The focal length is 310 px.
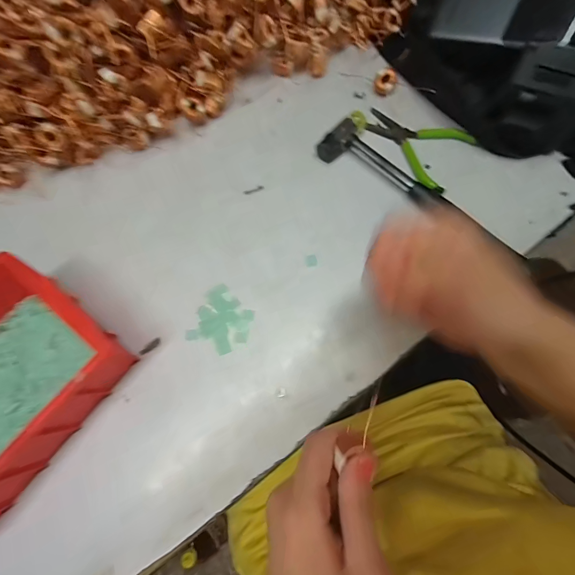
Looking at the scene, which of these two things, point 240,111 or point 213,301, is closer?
point 213,301

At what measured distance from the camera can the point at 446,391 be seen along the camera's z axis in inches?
15.89

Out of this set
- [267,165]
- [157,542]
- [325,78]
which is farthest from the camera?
[325,78]

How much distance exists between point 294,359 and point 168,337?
0.390ft

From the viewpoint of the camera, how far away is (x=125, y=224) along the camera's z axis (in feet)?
1.080

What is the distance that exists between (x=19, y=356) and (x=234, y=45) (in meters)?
0.374

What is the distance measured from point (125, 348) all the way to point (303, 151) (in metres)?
0.267

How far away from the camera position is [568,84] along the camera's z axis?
0.259 meters

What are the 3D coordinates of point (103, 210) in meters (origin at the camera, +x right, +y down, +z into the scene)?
(-0.199, -0.083, 0.330)

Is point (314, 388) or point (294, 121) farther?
point (294, 121)

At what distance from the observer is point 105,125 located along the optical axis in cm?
31.4

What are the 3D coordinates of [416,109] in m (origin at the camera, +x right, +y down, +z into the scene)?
(0.143, -0.198, 0.341)

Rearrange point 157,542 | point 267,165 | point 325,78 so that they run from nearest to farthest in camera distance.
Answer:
1. point 157,542
2. point 267,165
3. point 325,78

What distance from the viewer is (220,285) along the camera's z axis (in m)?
0.300

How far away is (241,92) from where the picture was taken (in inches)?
14.26

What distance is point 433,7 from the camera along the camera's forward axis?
0.339m

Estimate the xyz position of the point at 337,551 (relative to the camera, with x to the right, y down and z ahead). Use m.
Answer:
(0.026, 0.137, 0.159)

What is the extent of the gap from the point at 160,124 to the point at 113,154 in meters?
0.069

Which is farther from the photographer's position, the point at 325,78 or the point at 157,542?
the point at 325,78

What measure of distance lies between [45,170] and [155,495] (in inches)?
13.84

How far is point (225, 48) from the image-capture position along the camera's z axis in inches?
12.90

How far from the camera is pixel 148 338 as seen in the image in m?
0.287

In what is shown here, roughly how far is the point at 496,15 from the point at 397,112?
0.370 ft
